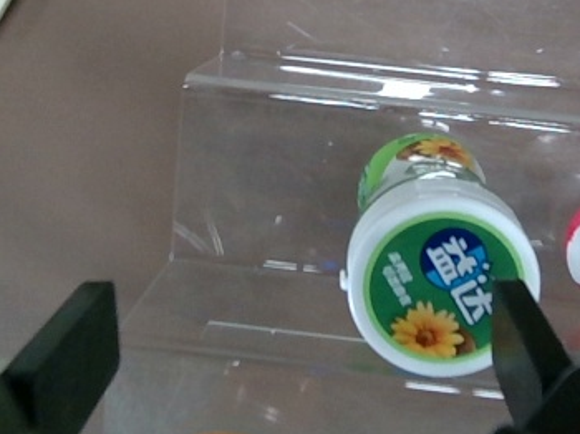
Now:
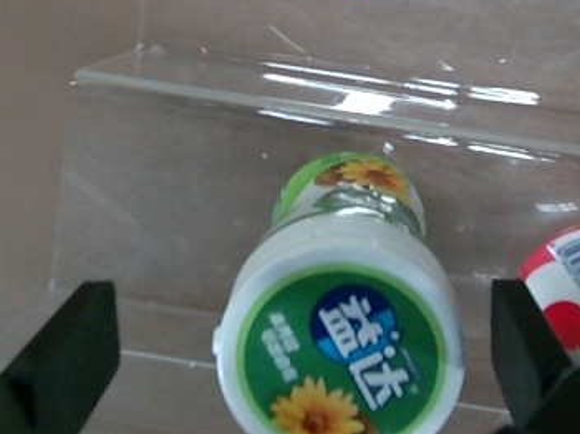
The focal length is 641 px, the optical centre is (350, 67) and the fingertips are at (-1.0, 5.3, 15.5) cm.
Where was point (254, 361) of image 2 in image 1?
[377, 292]
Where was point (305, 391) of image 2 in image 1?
[417, 313]
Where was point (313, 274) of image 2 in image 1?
[420, 221]
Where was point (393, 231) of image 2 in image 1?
[474, 187]
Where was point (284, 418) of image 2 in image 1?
[401, 334]
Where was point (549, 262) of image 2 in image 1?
out of view
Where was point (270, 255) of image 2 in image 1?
[380, 212]
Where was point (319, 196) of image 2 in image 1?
[405, 167]
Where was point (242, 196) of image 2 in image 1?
[330, 173]
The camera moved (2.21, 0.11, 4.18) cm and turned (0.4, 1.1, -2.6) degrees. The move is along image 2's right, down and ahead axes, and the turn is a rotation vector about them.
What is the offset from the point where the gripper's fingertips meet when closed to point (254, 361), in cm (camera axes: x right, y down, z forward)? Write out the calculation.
Same point in image 1: (377, 292)
Lens distortion: small
Without the rotation = (377, 292) rotated by (-0.4, -1.1, 2.6) degrees = (354, 298)
Parallax in x = 354 − 254 = 100 px
Pixels from centre = 354 − 350 = 4 px
Depth = (focal length × move right − pixels from centre × move ahead) / parallax = (641 × 2.21 − 4 × 4.18) / 100 = (1416.61 − 16.72) / 100 = 1399.89 / 100 = 14.0 cm
Right of the camera = (x − centre x) × depth / focal length = (254 − 350) × 14.0 / 641 = -2.1 cm
Down from the camera = (y − centre y) × depth / focal length = (361 − 67) × 14.0 / 641 = 6.4 cm
Offset = (right, down, depth) − fingertips = (-2.1, 6.4, 14.0) − (-1.0, 5.3, 15.5) = (-1.1, 1.1, -1.5) cm
Between the fingers? yes
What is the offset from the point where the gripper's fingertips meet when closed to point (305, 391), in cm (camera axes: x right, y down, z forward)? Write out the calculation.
Same point in image 1: (417, 313)
Lens distortion: small
Without the rotation = (417, 313) rotated by (-0.4, -1.1, 2.6) degrees = (393, 320)
Parallax in x = 393 − 305 = 88 px
Pixels from centre = 393 − 350 = 43 px
Depth = (focal length × move right − pixels from centre × move ahead) / parallax = (641 × 2.21 − 43 × 4.18) / 88 = (1416.61 − 179.74) / 88 = 1236.87 / 88 = 14.1 cm
Right of the camera = (x − centre x) × depth / focal length = (305 − 350) × 14.1 / 641 = -1.0 cm
Down from the camera = (y − centre y) × depth / focal length = (391 − 67) × 14.1 / 641 = 7.1 cm
Offset = (right, down, depth) − fingertips = (-1.0, 7.1, 14.1) − (-1.0, 5.3, 15.5) = (0.0, 1.8, -1.4) cm
Between the fingers? maybe
